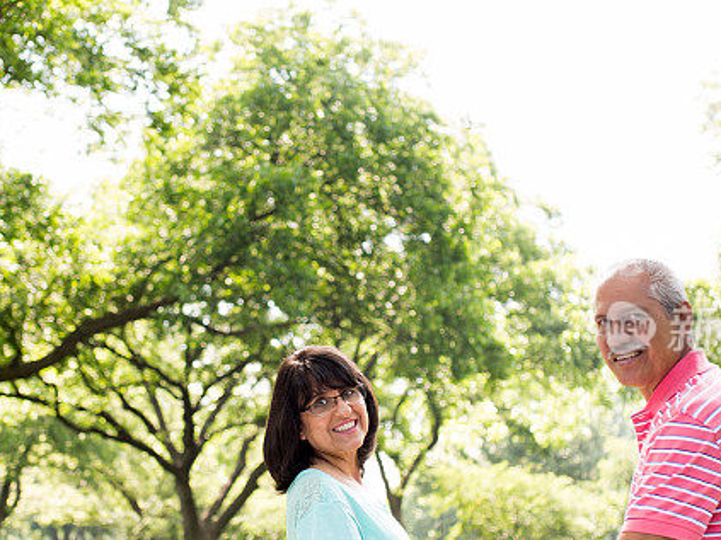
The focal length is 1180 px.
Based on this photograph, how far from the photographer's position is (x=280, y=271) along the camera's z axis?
19199 millimetres

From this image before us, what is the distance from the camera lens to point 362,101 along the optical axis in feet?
70.9

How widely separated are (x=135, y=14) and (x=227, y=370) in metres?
12.5

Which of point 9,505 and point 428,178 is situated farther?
point 9,505

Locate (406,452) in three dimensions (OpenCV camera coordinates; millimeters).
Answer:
(1451, 5763, 37227)

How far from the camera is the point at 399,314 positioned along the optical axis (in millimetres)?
21736

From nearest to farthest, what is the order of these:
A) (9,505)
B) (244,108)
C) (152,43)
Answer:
(152,43)
(244,108)
(9,505)

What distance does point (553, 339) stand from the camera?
2977cm

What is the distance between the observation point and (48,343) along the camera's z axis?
2452cm

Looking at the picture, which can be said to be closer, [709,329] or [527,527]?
[709,329]

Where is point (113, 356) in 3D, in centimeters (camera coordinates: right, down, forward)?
(-630, 221, 2978)

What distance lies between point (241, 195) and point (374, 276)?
119 inches

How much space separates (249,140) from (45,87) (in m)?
5.36

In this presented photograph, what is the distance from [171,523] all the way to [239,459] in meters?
13.3

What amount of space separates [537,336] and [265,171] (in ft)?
38.6

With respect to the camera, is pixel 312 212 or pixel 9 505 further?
pixel 9 505

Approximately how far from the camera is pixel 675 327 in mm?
3254

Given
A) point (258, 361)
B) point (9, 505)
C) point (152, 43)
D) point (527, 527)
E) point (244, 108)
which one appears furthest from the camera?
point (9, 505)

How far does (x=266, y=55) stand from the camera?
889 inches

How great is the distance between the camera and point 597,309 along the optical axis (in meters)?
3.43

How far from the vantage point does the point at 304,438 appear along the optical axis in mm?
3451

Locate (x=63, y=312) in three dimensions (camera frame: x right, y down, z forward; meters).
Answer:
(-6.04, 0.86, 23.81)

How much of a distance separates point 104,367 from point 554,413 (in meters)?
14.0
